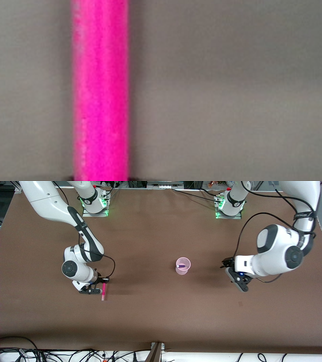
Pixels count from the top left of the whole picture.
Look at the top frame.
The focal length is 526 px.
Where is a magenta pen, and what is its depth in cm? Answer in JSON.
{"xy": [100, 39], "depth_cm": 13.8}
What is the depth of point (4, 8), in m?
0.15
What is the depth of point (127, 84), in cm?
15.7
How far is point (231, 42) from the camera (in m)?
0.15
